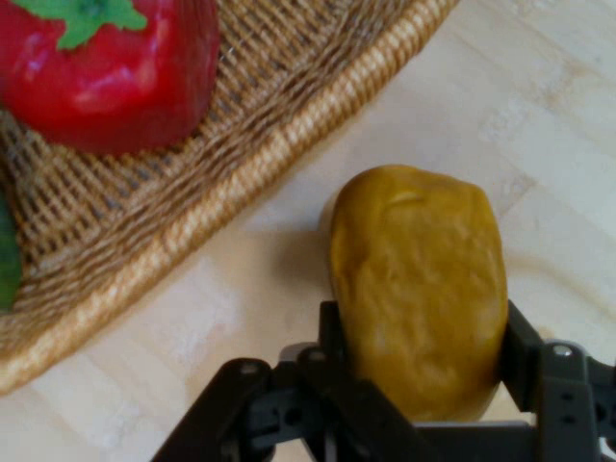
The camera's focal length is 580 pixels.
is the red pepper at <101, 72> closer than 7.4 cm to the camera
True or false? false
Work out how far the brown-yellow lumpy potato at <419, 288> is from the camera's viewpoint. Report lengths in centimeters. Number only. 15.6
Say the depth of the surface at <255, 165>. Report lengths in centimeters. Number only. 16.0
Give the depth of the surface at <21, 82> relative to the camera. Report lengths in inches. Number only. 7.0
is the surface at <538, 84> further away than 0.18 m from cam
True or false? true
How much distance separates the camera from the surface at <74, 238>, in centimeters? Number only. 23.8
